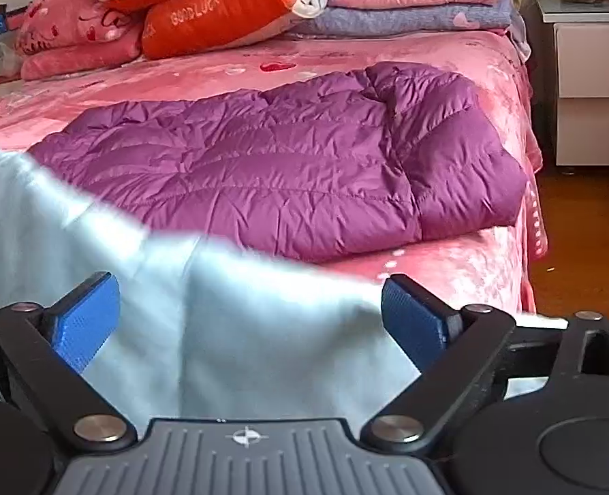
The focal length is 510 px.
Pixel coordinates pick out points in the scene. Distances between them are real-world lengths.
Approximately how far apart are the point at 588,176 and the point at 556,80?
11.52 inches

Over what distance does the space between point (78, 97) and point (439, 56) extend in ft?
2.670

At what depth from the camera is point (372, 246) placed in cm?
35.6

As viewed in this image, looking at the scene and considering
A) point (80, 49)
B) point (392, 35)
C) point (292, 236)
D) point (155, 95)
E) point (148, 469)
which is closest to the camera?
point (148, 469)

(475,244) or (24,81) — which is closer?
(475,244)

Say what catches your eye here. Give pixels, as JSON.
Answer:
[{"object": "pale blue-white padded garment", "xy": [158, 273]}]

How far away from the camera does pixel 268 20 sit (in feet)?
3.760

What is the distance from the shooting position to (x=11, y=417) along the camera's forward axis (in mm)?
58

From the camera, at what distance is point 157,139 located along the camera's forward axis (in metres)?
0.448

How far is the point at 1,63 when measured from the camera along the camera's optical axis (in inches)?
79.32

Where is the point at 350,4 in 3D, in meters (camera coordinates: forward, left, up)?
(1.149, -0.120, 0.587)

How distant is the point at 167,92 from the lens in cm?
94.1

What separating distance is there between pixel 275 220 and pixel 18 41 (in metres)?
1.802

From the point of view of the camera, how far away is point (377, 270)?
13.88 inches

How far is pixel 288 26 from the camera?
1.156 metres

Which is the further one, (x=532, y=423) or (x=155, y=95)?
(x=155, y=95)

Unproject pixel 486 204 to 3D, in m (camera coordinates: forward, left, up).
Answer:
(0.350, -0.130, 0.028)

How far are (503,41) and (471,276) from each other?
0.895 m
